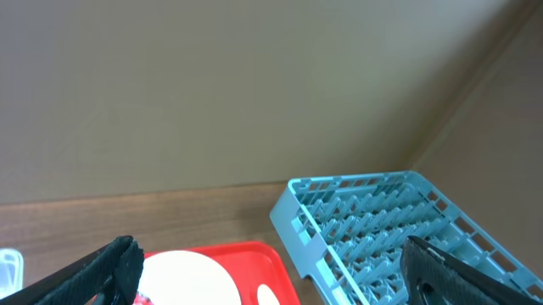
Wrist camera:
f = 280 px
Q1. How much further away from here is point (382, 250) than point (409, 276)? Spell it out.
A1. Five hundred thirty millimetres

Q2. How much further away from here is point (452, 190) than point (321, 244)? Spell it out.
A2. Four hundred fifteen millimetres

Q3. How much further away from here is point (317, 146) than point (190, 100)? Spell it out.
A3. Two hundred thirty-four millimetres

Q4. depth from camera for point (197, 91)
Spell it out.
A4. Four hundred sixty-two millimetres

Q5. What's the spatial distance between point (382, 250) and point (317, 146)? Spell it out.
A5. Two hundred eighty-four millimetres

